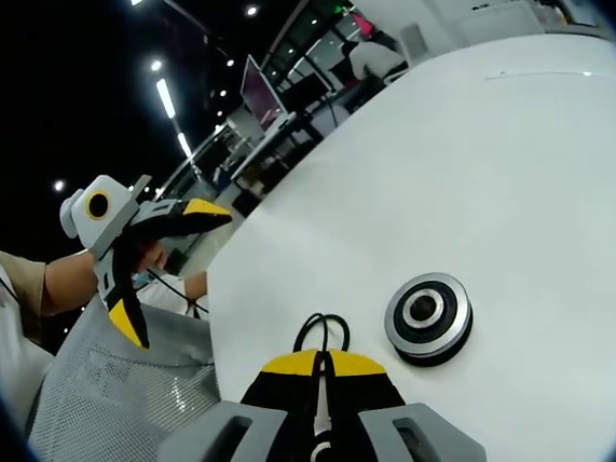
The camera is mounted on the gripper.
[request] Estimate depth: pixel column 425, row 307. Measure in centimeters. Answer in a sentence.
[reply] Along the camera's viewing axis, pixel column 425, row 307 is 8.8 centimeters out.
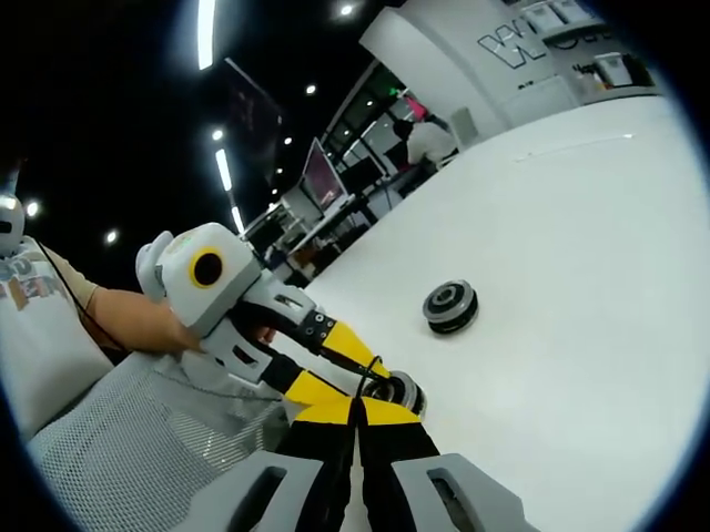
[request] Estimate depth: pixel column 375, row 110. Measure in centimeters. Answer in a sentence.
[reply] Along the camera's viewing axis, pixel column 375, row 110 is 307.8 centimeters out.
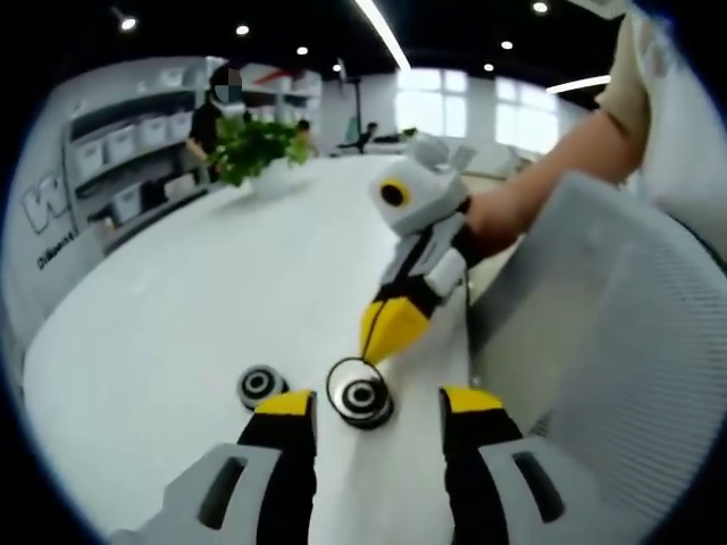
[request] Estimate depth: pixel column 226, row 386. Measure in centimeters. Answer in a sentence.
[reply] Along the camera's viewing axis, pixel column 226, row 386 is 18.2 centimeters out.
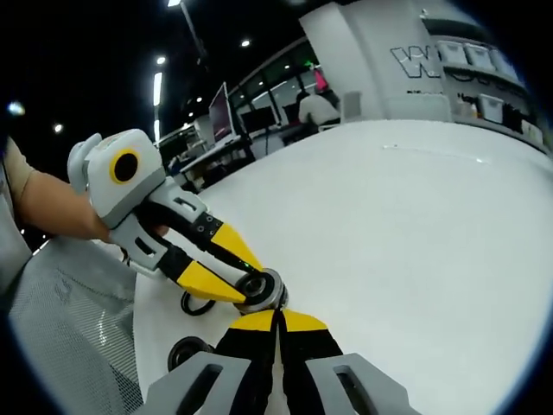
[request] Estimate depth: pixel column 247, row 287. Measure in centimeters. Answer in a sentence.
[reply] Along the camera's viewing axis, pixel column 247, row 287 is 13.0 centimeters out.
